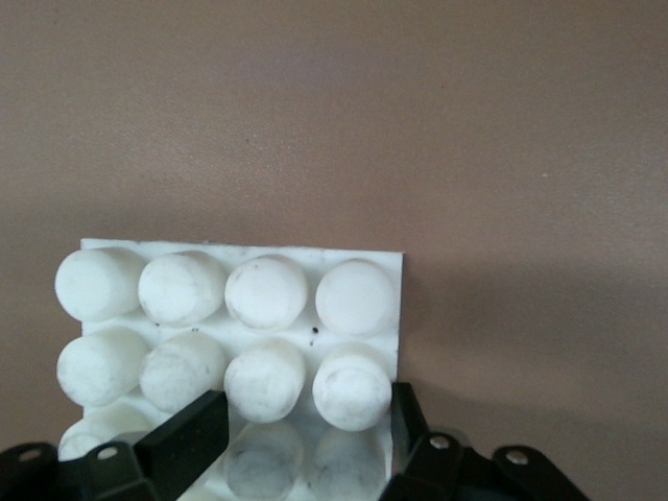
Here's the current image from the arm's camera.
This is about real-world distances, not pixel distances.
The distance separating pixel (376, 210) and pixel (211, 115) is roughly 0.073 m.
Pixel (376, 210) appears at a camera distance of 0.152 m.
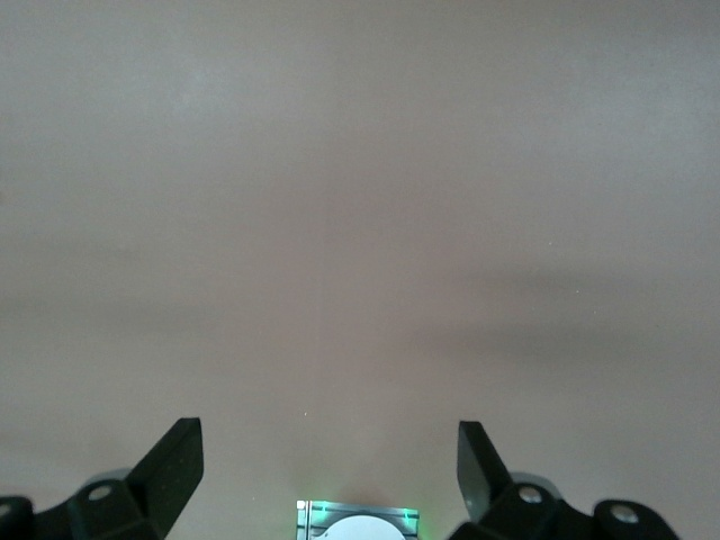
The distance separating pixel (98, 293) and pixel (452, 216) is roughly 0.505 m.
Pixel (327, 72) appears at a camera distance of 0.530 m.
